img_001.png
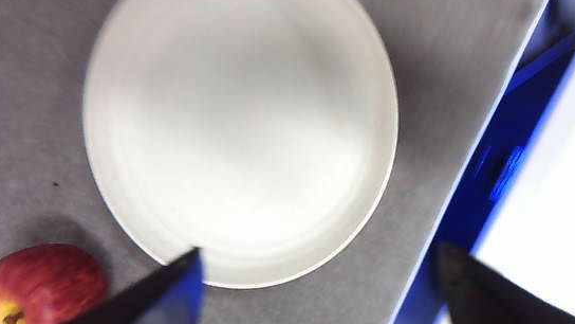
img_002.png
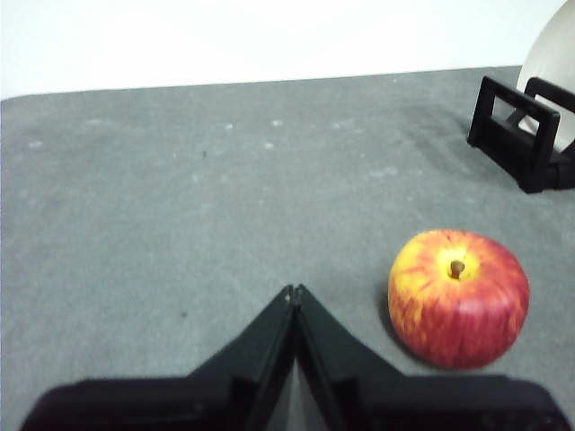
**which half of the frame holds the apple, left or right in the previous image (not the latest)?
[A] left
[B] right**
A

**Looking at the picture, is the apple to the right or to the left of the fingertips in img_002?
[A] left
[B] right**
B

